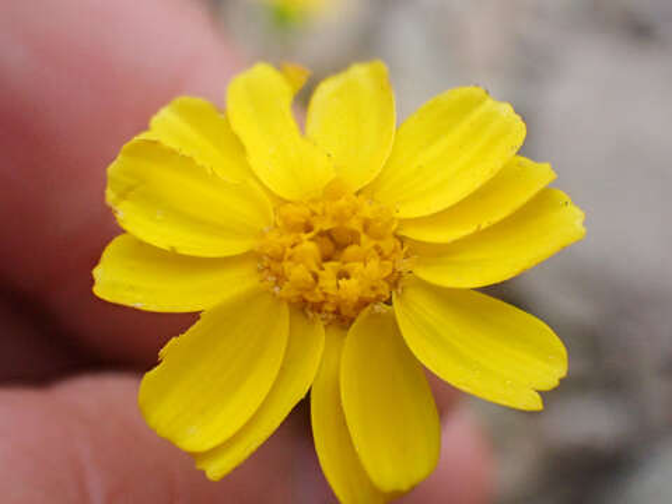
Along the viewing direction, how far away is the yellow petal near (388, 405), in millimetres? Number only.
64

Along the viewing direction, how far away is pixel (325, 300), in millimetres? Number only.
64

Along the viewing direction, how far away is pixel (356, 301), in millimetres? Number only.
64

Along the viewing direction, how far away is pixel (408, 328), in millimetres? Number only.
64

Along the viewing direction, how far away is pixel (252, 81), in millimetres? Number only.
69

Between the yellow petal near (388, 405) and pixel (408, 328), how far is it, in millimetres? Number only.
4

Give the 3D distance separating pixel (252, 81) and pixel (325, 300). (Unit: millimetres) Number only.
14

